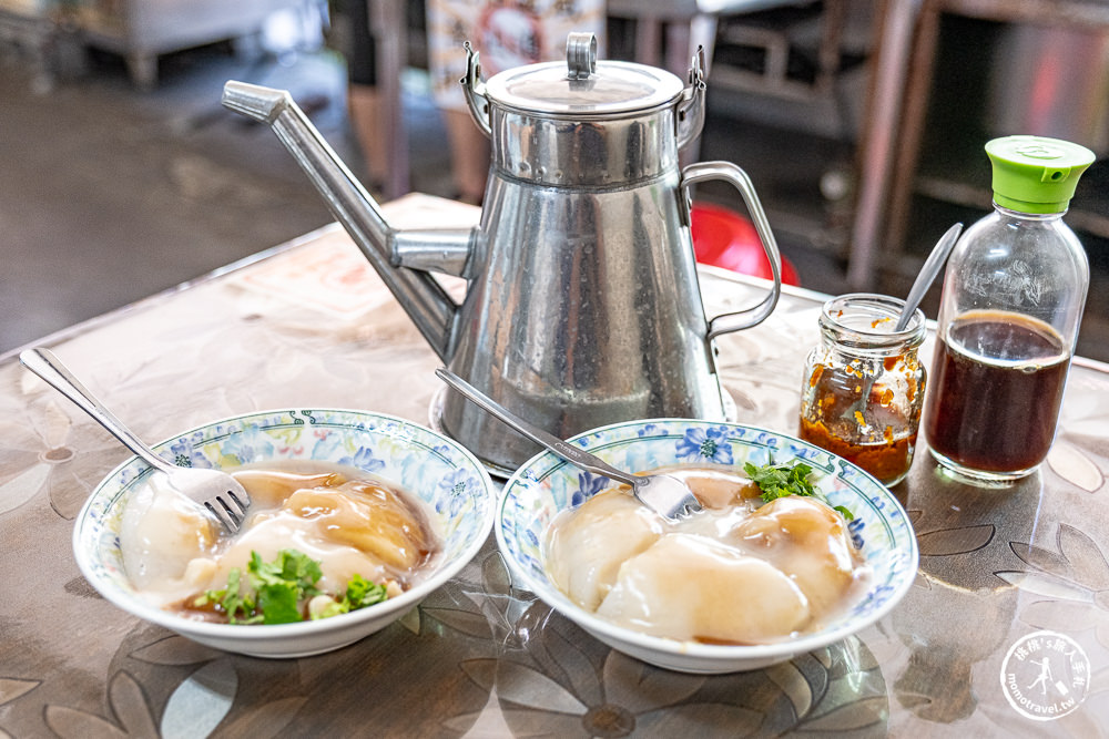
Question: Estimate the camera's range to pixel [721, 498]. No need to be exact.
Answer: approx. 613 mm

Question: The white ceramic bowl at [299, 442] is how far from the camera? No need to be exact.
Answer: approx. 644 mm

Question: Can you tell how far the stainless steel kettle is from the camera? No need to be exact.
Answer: approx. 639 mm

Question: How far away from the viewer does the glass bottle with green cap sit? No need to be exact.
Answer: approx. 676 mm

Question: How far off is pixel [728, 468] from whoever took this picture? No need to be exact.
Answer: approx. 633 mm

